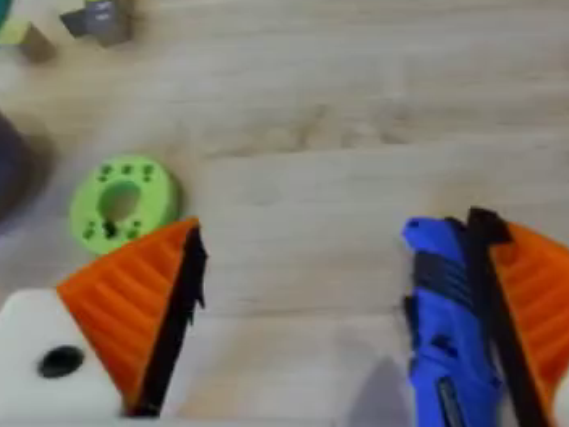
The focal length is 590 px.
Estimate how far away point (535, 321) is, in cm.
13.4
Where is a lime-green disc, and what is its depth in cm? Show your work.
Pixel: (126, 196)
Opposite edges: (69, 225), (171, 175)
Size in pixels = √((171 − 69)² + (225 − 175)²) = 114 px
Physical size ≈ 9.2 cm
Distance = focal length × physical size / size in pixels = 590 × 9.2 / 114 = 47.6 cm
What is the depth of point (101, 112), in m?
0.555
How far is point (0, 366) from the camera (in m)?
0.118
